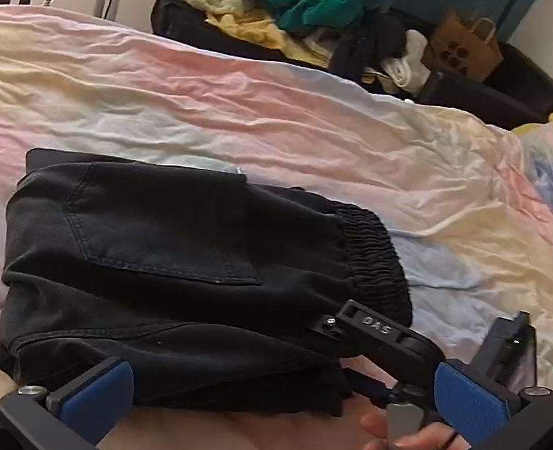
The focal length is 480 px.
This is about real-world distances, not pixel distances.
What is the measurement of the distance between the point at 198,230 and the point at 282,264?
8.5cm

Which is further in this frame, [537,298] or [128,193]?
[537,298]

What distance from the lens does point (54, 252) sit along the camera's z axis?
0.376 metres

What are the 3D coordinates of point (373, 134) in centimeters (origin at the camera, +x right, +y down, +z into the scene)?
(19.2, -18.1, 92.9)

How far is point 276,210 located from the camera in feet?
1.519

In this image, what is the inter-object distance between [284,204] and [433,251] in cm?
38.9

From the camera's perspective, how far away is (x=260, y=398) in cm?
41.4

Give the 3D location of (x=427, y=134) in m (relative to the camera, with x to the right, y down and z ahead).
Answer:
(0.340, -0.208, 1.041)

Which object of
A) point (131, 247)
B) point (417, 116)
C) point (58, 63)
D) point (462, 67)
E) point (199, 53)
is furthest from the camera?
point (462, 67)

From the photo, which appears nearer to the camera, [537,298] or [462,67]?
[537,298]

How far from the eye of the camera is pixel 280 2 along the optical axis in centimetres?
161.4

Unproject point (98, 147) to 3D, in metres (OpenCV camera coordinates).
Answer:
(-0.237, -0.104, 0.606)

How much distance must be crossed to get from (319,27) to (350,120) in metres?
0.833

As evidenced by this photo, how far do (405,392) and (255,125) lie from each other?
536 mm

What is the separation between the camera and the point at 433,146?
1023 mm

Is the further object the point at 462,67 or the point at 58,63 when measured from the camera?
the point at 462,67

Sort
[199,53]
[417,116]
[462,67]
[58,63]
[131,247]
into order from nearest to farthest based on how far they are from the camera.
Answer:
1. [131,247]
2. [58,63]
3. [199,53]
4. [417,116]
5. [462,67]

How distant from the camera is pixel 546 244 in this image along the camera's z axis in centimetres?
94.9

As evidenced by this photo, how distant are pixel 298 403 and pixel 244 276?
131 millimetres

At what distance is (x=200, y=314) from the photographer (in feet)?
1.325

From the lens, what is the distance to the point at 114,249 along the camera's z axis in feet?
1.304

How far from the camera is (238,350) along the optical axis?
38.8 centimetres

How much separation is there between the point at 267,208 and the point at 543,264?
27.83 inches
